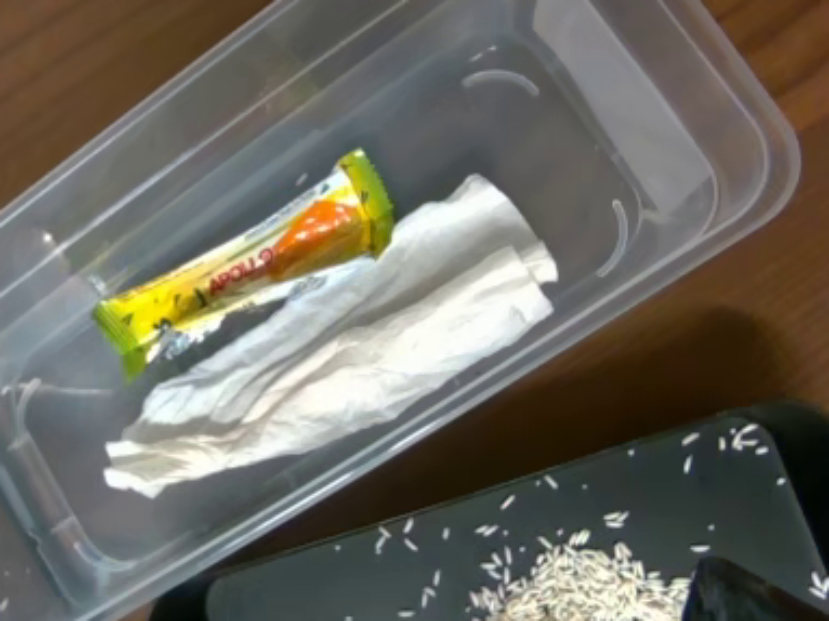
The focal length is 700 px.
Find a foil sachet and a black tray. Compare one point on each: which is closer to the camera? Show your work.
Foil sachet: at (249, 267), depth ~ 29.2 cm
Black tray: at (814, 513), depth ~ 26.4 cm
Comparison: 26.4 < 29.2
Answer: black tray
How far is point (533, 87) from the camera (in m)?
0.293
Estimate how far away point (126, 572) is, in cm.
32.7
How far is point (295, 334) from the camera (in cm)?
29.8
